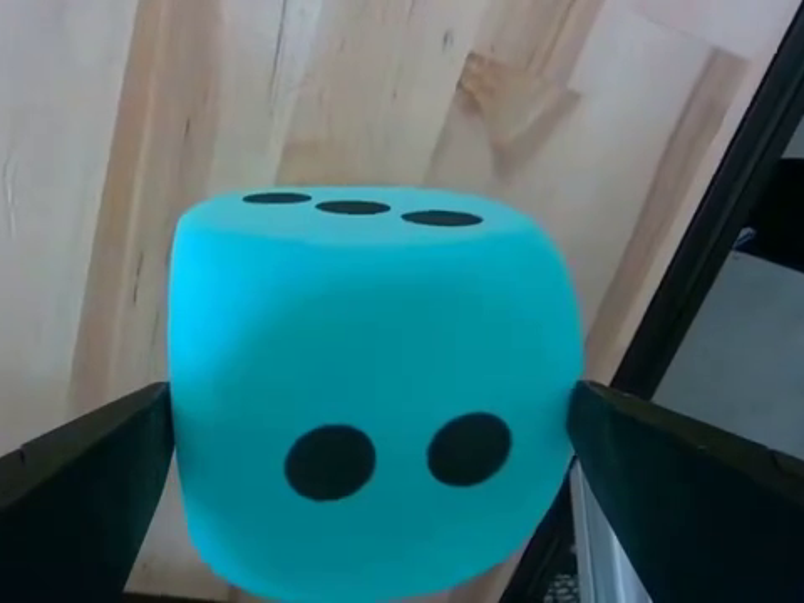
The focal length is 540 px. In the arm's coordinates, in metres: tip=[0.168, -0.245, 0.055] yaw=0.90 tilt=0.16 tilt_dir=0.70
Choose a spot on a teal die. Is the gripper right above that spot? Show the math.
Teal die: at (371, 377)
Where the gripper would land: (376, 400)
Error right in the picture ≈ -0.003 m
Error up in the picture ≈ 0.010 m
Picture right, in the arm's axes = (cos(yaw), sin(yaw)) = (cos(0.90), sin(0.90)) = (0.622, 0.783)
Picture up, in the arm's axes = (-sin(yaw), cos(yaw)) = (-0.783, 0.622)
Move = error right · picture right + error up · picture up = -0.003 · (0.622, 0.783) + 0.010 · (-0.783, 0.622) = (-0.010, 0.004) m
Goal = tip + move = (0.168, -0.245) + (-0.010, 0.004) = (0.158, -0.241) m
Length of the move = √((-0.010)² + 0.004²) = 0.011 m
Lined up (within 0.02 m)? 0.011 < 0.02, so yes
